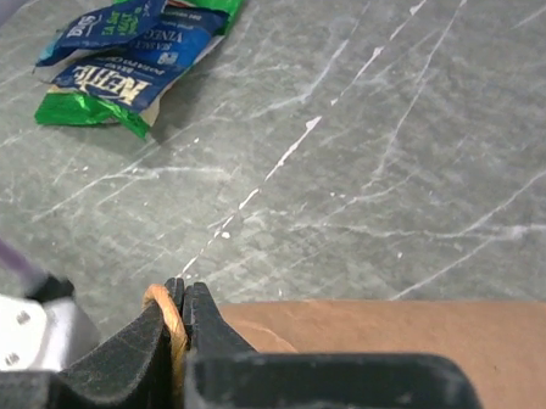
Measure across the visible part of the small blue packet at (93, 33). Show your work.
True span ≈ 17.5 cm
Edges: (38, 60), (166, 0)
Span in the image = √((166 − 38)² + (60 − 0)²) = 141 px
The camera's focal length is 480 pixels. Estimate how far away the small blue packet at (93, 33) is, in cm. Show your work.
Depth = focal length × true span ÷ span in the image = 480 × 17.5 ÷ 141 = 59.6 cm
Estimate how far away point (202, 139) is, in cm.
57.1
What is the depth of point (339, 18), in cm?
58.9
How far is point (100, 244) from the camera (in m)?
0.553
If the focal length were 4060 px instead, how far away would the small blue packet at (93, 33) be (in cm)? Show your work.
Depth = focal length × true span ÷ span in the image = 4060 × 17.5 ÷ 141 = 503.9 cm
